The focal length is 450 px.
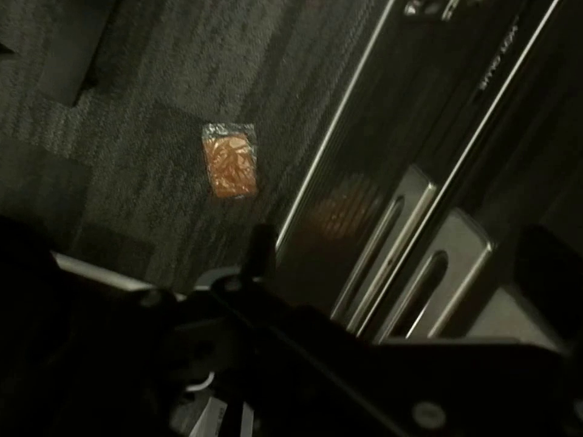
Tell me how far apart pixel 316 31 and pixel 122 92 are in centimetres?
39.9

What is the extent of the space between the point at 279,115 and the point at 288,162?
4.03 inches

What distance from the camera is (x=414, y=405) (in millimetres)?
67

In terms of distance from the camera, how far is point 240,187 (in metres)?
0.972

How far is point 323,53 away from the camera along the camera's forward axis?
0.878 meters

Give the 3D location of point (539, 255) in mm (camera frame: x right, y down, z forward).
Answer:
(81, 12, 141)

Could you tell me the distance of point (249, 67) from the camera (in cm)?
88.7

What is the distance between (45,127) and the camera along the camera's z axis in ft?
3.043

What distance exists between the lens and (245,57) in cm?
88.1

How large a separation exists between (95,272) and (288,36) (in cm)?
66.3

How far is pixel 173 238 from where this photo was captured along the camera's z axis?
1.020 metres

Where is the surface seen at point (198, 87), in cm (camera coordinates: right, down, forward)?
(-18.5, -26.1, 90.1)

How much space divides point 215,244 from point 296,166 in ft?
0.851

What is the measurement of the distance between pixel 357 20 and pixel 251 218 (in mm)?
463

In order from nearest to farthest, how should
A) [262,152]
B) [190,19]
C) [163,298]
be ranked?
[163,298] < [190,19] < [262,152]

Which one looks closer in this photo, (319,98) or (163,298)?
(163,298)

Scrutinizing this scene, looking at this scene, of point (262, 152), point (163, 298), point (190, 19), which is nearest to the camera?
point (163, 298)

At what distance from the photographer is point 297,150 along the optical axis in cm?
94.8

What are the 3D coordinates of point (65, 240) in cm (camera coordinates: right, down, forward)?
(-50.0, 4.8, 102.0)

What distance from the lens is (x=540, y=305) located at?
140 mm

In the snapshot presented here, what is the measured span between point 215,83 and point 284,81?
0.137 metres

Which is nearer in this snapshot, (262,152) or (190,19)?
(190,19)

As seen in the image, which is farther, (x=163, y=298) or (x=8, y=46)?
(x=8, y=46)
